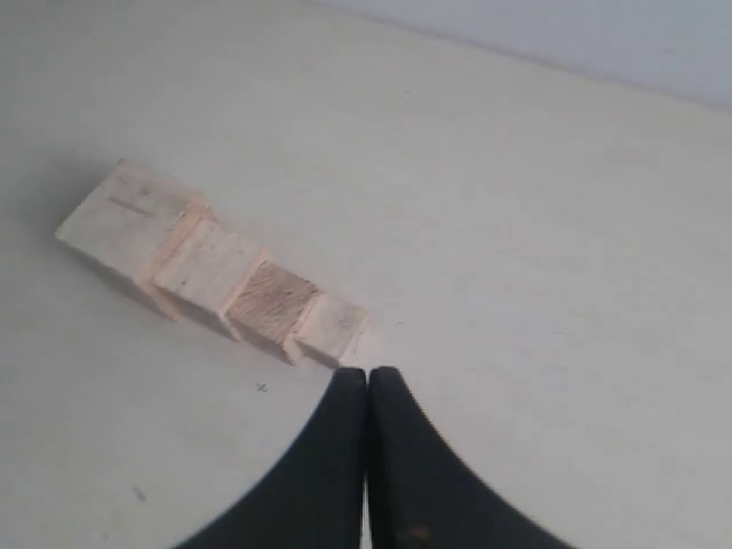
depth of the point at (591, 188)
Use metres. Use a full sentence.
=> From the lens, the point at (591, 188) is about 0.47 metres away.
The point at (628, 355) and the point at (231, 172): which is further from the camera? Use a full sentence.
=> Checking the point at (628, 355) against the point at (231, 172), the farther from the camera turns out to be the point at (231, 172).
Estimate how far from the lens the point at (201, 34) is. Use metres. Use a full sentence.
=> The photo places the point at (201, 34) at a depth of 0.63 metres.
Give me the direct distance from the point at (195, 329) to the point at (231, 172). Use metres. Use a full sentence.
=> The point at (231, 172) lies at a distance from the point at (195, 329) of about 0.16 metres.
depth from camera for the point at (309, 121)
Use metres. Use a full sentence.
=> Relative to the camera, the point at (309, 121) sits at a depth of 0.55 metres.
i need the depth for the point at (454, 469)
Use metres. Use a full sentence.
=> The distance between the lens and the point at (454, 469) is 0.08 metres.
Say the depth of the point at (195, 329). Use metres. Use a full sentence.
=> Measured from the camera, the point at (195, 329) is 0.46 metres away.
